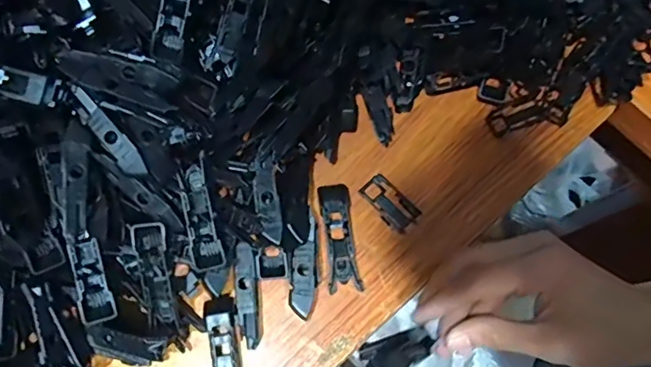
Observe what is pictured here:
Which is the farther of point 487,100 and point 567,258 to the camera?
point 487,100

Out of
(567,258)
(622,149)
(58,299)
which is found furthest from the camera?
(622,149)

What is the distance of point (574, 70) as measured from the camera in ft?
1.190

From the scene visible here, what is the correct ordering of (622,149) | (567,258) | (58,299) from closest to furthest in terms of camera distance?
(567,258), (58,299), (622,149)

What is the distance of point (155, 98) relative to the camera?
11.30 inches

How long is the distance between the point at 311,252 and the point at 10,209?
173mm

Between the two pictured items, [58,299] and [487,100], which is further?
[487,100]

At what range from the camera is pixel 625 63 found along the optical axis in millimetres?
351

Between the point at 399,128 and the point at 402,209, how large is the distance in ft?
0.187

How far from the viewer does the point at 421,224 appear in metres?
0.340

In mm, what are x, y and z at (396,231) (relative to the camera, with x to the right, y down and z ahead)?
(46, 31, 337)

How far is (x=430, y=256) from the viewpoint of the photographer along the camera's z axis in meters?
0.335

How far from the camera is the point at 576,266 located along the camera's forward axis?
26.8cm

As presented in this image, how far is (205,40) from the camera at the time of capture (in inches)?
12.70

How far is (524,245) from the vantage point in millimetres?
290

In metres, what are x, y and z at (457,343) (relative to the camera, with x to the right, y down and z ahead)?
(0.073, 0.089, 0.290)

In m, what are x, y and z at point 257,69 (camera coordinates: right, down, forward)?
(-0.040, -0.066, 0.303)

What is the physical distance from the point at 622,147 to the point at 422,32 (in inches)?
7.27

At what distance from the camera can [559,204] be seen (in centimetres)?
86.6

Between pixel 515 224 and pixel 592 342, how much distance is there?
650 mm

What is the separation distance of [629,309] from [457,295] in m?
0.083

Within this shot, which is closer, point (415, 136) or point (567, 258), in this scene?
point (567, 258)

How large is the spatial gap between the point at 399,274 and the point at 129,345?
16.7 centimetres
